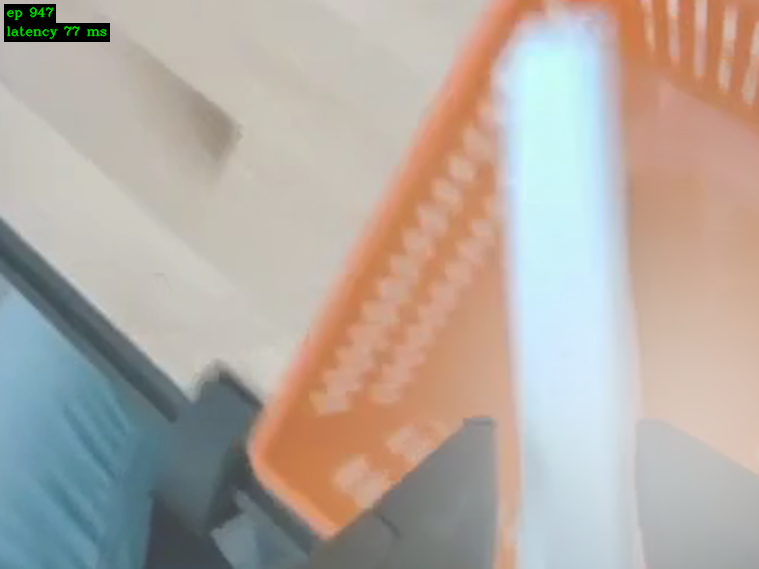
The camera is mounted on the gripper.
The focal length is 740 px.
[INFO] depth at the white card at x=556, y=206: 11.2cm
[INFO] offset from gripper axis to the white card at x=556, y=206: left by 0.1cm, up by 3.3cm
